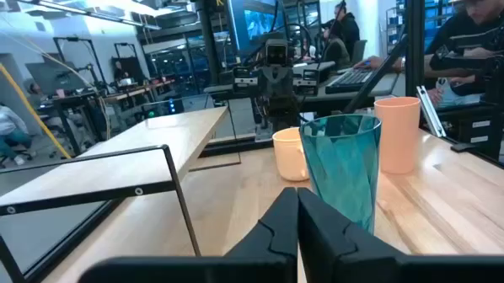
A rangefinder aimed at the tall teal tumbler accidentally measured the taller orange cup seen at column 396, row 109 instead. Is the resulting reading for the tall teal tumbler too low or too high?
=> too high
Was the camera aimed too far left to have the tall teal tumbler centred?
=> yes
